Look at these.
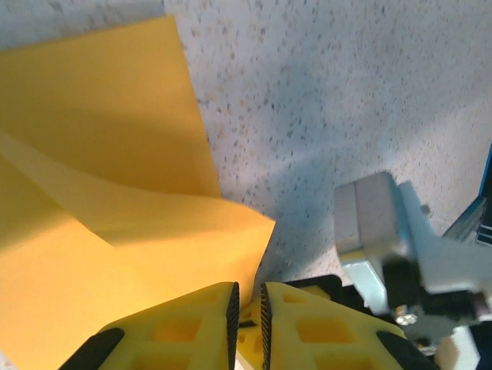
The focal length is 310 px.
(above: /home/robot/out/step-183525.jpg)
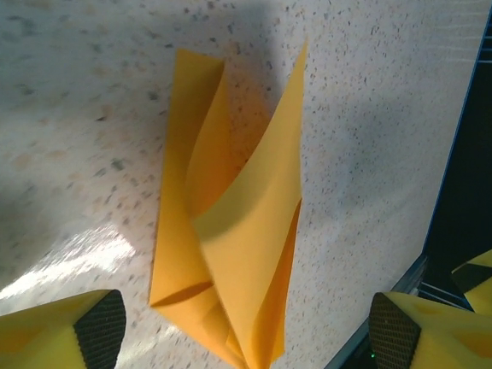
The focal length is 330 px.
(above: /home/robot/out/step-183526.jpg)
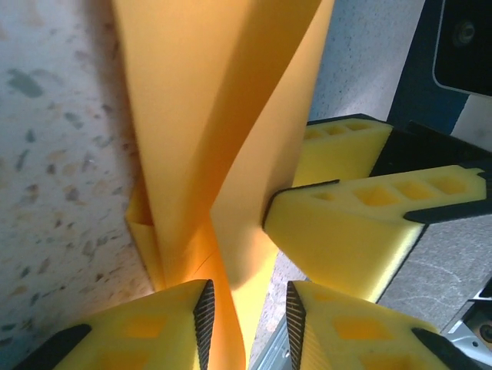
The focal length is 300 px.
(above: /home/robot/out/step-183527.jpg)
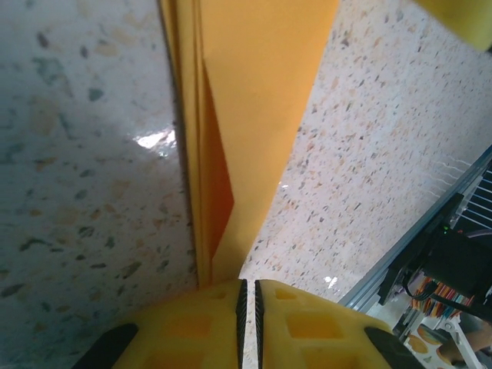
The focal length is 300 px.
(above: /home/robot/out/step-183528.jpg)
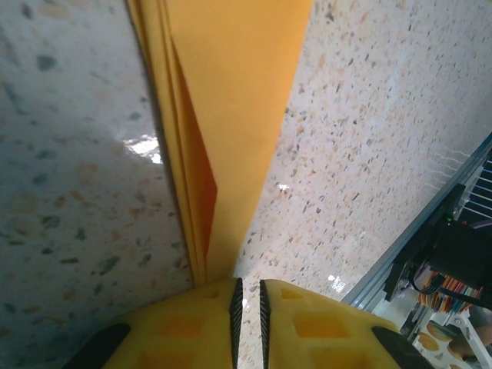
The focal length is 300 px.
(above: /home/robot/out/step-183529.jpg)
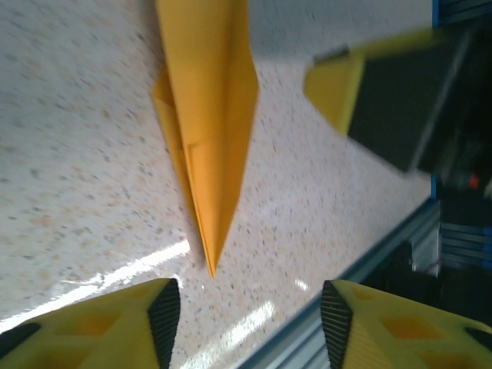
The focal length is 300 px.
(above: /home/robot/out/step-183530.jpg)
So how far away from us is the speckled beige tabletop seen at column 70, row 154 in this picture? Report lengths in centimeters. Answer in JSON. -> {"value_cm": 15.6}
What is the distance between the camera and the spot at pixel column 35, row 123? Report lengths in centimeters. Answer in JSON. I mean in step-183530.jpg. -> {"value_cm": 14.5}
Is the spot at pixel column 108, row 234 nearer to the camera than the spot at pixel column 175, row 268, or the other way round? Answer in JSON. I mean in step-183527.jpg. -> {"value": "spot at pixel column 108, row 234"}
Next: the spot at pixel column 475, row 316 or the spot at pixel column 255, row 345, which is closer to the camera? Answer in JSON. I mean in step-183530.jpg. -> {"value": "spot at pixel column 255, row 345"}
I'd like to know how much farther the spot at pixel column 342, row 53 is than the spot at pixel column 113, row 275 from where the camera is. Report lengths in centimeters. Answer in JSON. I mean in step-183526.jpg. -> {"value_cm": 8.0}
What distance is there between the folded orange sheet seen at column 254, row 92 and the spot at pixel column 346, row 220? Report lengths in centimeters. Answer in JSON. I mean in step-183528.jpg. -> {"value_cm": 10.2}
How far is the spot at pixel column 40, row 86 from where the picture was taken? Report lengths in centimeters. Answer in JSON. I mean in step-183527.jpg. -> {"value_cm": 4.7}
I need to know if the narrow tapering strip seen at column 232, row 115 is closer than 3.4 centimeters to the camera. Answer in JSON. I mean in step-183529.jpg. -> {"value": false}
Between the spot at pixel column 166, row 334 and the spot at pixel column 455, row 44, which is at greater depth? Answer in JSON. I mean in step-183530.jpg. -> {"value": "spot at pixel column 455, row 44"}
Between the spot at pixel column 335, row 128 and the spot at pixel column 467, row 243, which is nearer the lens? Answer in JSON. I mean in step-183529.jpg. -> {"value": "spot at pixel column 335, row 128"}
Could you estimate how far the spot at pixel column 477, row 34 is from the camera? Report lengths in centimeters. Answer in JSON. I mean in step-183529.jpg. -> {"value_cm": 17.6}
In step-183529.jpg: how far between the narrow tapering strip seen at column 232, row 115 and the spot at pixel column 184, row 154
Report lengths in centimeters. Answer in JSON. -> {"value_cm": 1.3}
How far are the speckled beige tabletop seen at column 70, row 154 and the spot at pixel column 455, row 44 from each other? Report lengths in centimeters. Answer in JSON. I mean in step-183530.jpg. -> {"value_cm": 17.9}
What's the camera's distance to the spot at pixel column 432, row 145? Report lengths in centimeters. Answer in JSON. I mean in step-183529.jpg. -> {"value_cm": 21.3}
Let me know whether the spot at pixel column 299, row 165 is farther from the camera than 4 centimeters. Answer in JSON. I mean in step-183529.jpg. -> {"value": true}
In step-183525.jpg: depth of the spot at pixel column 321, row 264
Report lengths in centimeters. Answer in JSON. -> {"value_cm": 23.4}
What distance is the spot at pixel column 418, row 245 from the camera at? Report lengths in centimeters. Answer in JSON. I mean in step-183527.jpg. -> {"value_cm": 7.5}
